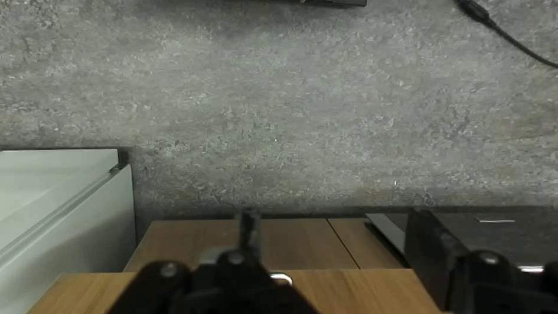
(1) Is the spot at (61,16) further away from the camera than the spot at (94,304)? True or false?
Solution: true
(2) Pick the nearer of the spot at (38,177) and the spot at (35,142).
Solution: spot at (38,177)
(3) In this picture, how far from the camera is the spot at (478,59) (cm)? Number only.
Solution: 115.9
(4) Quick one: depth of the spot at (190,98) (cm)? Number only.
Solution: 114.3
(5) Give me the range from the camera to the spot at (283,178). [cm] Number only.
Solution: 119.4
(6) Estimate the true distance between the spot at (61,16) and the spot at (35,142). [cm] Number only.
Solution: 34.6
